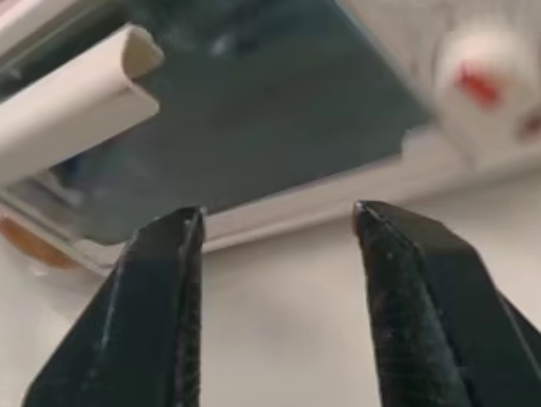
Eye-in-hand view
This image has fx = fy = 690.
The range from the camera to the spot at column 416, row 9 is 9 inches.
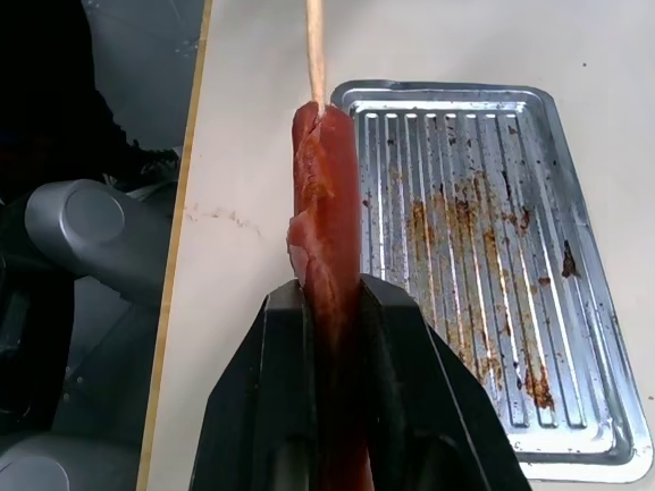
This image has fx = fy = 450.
The range from the camera to the spot at column 86, row 263 is 15 inches.
